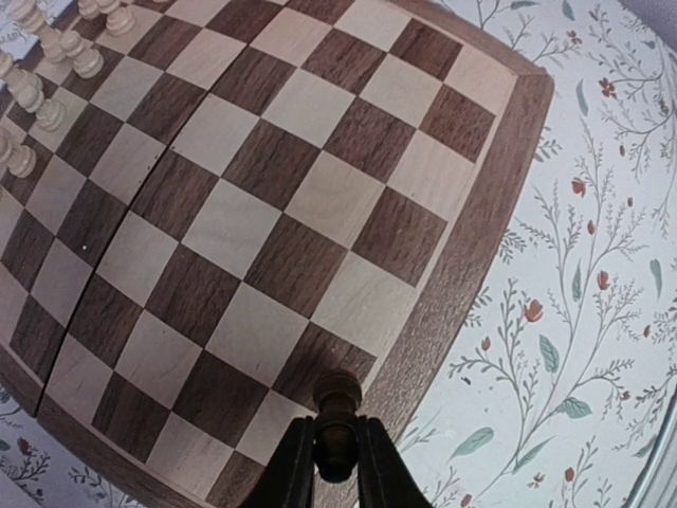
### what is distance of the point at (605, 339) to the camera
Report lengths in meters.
I'd estimate 0.166 m.

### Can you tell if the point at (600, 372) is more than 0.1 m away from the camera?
yes

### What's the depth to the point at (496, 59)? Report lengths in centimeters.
Maybe 15.7 cm.

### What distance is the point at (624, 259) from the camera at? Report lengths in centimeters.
I'd say 17.4 cm.

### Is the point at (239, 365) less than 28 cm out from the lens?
yes

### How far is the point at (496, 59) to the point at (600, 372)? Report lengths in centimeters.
Roughly 18.4 cm in a straight line.

